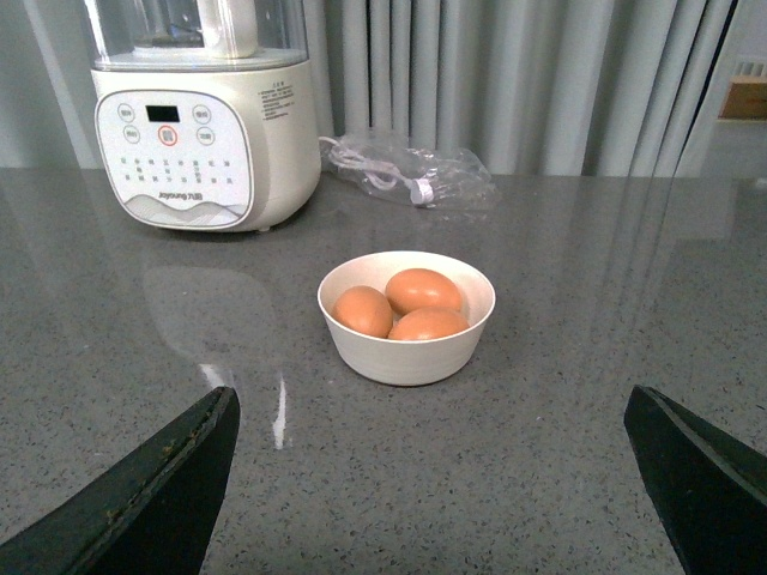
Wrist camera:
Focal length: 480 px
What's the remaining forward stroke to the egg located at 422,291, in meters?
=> The remaining forward travel before the fingers are even with the egg located at 422,291 is 0.221 meters.
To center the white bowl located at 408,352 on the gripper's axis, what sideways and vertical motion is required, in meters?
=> To center the white bowl located at 408,352 on the tool axis, the gripper moves 0.005 meters right and 0.100 meters down.
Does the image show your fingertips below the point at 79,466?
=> No.
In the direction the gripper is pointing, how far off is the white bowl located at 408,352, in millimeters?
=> Along the gripper's pointing direction, the white bowl located at 408,352 lies ahead of the fingertips by 149 millimeters.
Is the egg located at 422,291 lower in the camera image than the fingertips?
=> No.
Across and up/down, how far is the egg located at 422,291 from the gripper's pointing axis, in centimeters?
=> The in-plane displacement from the gripper axis to the egg located at 422,291 amounts to 1.8 centimeters right and 10.0 centimeters down.
